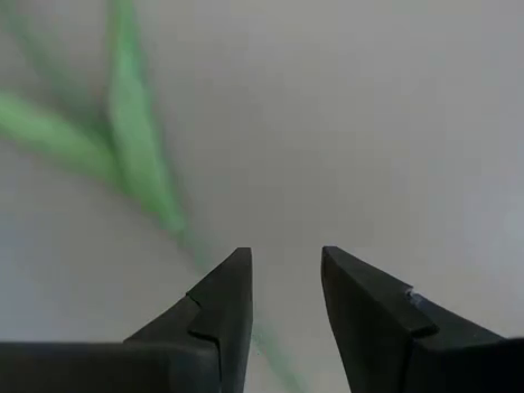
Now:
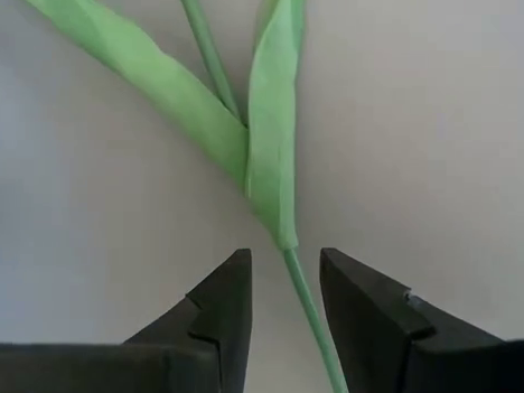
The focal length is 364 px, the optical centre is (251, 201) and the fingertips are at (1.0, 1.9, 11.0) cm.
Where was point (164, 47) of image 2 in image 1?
[37, 113]
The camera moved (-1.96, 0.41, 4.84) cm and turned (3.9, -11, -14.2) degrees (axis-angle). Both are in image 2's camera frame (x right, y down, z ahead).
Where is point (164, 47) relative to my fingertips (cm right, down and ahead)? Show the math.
Match in image 1: (37, 113)
Lens distortion: small
With the camera's turn undone = (37, 113) rotated by (-3.9, 11, 14.2) degrees = (146, 108)
Shift in y = 108 - 47 = 61 px
Pixels from centre = 108 - 201 = -93 px
Depth = (focal length · move down - pixels from centre · move ahead) / shift = (364 · 0.41 - (-93) · 4.84) / 61 = (149.24 - (-450.12)) / 61 = 599.36 / 61 = 9.8 cm
Right of the camera = (x - centre x) · depth / focal length = (164 - 251) · 9.8 / 364 = -2.3 cm
Down from the camera = (y - centre y) · depth / focal length = (47 - 201) · 9.8 / 364 = -4.1 cm
From the fingertips = (right, down, depth) - fingertips = (-2.3, -4.1, 9.8) - (1.0, 1.9, 11.0) = (-3.3, -6.0, -1.2) cm
If I closed now, would that point be between the fingertips? no
